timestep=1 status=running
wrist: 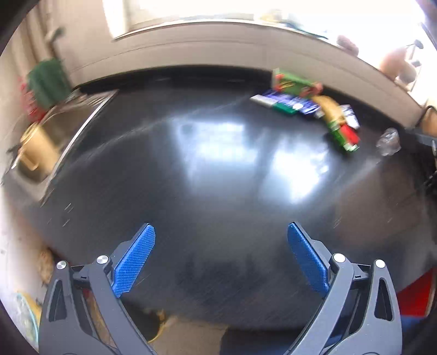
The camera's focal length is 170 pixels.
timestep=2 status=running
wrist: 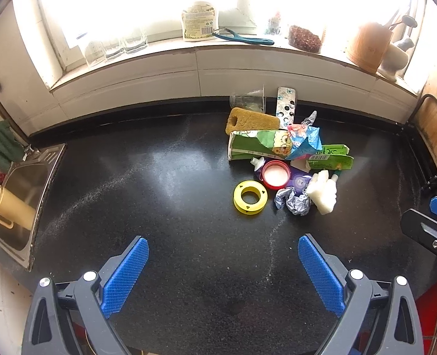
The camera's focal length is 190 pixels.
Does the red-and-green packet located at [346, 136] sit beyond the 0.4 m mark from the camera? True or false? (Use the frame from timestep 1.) false
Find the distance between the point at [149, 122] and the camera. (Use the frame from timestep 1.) Roughly 0.316 m from the viewpoint.
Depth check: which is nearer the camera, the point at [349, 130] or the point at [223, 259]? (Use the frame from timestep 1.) The point at [223, 259] is in front.
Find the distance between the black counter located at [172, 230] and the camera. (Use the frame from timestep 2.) The black counter located at [172, 230] sits about 0.299 m away.
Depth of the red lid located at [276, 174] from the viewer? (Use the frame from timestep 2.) About 0.320 m.
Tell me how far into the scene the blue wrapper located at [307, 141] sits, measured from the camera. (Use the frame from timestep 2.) I'd estimate 0.251 m.
